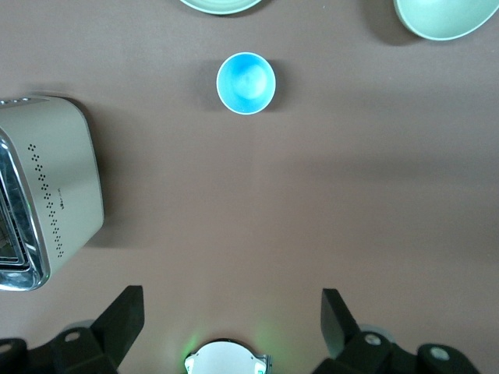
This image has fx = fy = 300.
**Which way, right or left, should the toaster at (47, 195) be shifted to be centred horizontally in the image?**
right

**where is the blue cup at (245, 82) relative to the toaster at (47, 195) in camera left/right, up/down, forward/back terms? [millimeters]**
262 right, 173 up, 69 forward

